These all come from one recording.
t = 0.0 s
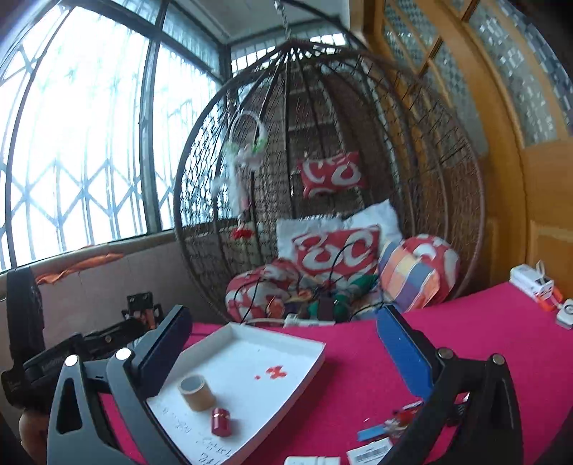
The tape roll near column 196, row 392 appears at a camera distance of 25.9 cm.
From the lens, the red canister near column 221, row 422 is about 21.8 cm away.
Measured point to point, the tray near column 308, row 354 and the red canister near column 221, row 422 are 21.3 cm apart.
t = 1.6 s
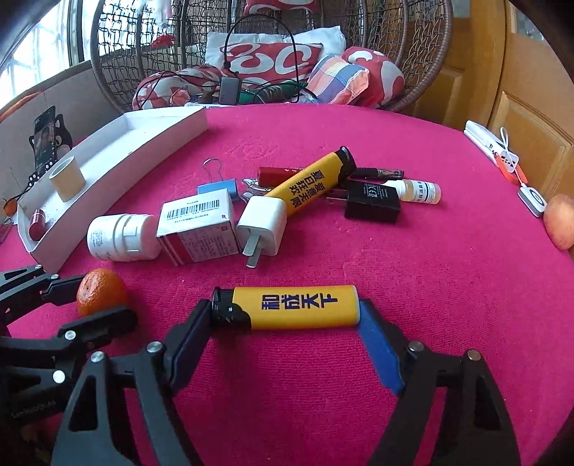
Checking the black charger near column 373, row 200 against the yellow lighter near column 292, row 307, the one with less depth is the yellow lighter.
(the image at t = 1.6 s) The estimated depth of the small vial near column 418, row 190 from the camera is 16.6 cm.
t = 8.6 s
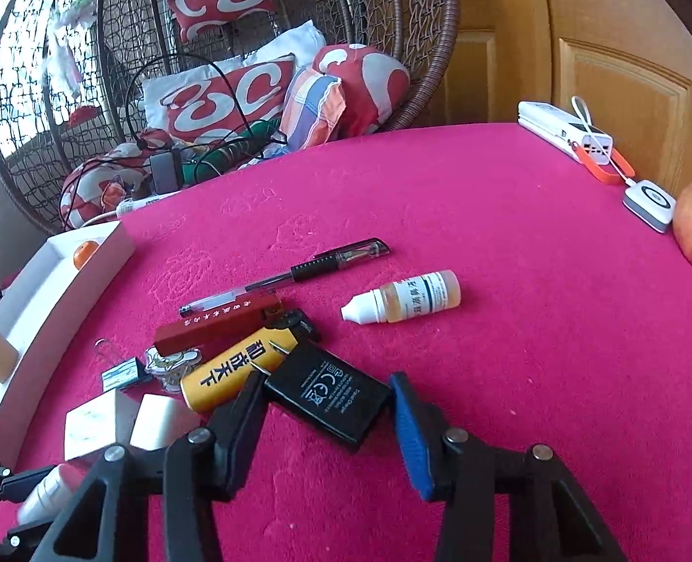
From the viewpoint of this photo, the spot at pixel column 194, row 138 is 63.5 cm away.
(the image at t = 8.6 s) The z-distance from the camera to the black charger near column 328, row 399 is 10.3 cm.
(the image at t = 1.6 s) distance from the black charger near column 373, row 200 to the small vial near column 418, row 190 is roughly 5.7 cm
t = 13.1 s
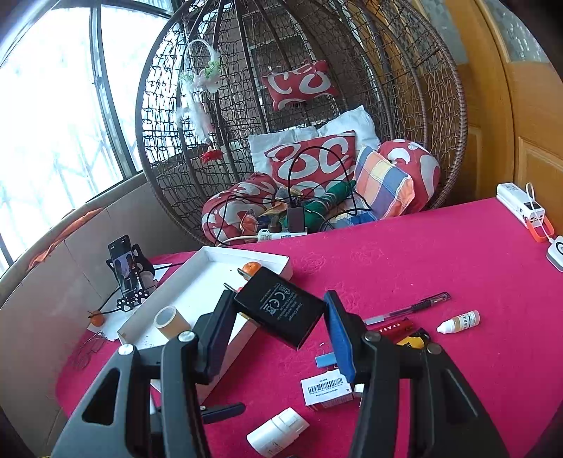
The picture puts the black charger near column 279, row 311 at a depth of 10.7 cm.
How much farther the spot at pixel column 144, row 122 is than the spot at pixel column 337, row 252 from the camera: 13.2 cm.
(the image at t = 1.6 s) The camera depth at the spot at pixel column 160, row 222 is 12.5 cm.
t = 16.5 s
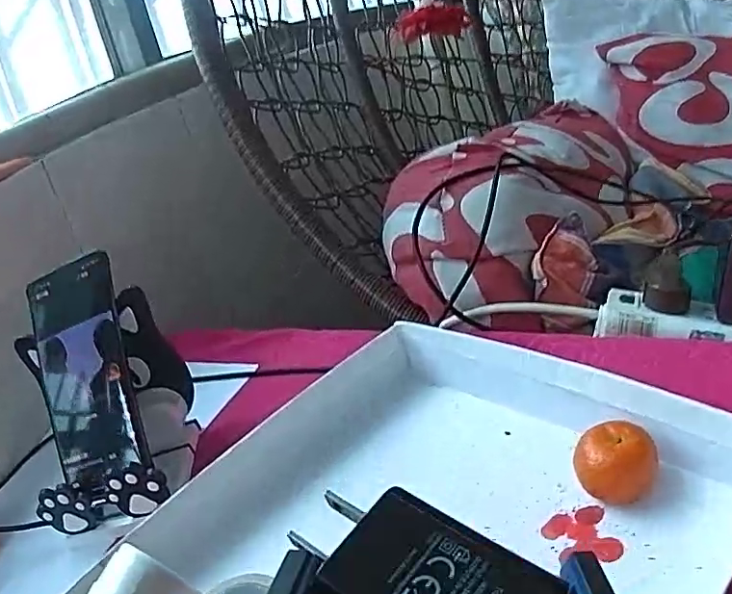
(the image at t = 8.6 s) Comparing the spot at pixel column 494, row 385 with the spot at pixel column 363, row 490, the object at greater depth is the spot at pixel column 494, row 385.
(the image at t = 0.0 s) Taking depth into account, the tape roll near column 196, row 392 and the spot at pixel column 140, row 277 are 50.4 cm apart.
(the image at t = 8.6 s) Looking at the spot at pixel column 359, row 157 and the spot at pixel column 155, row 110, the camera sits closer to the spot at pixel column 359, row 157.
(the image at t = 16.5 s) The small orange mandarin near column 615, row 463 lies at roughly 24.2 cm from the camera.
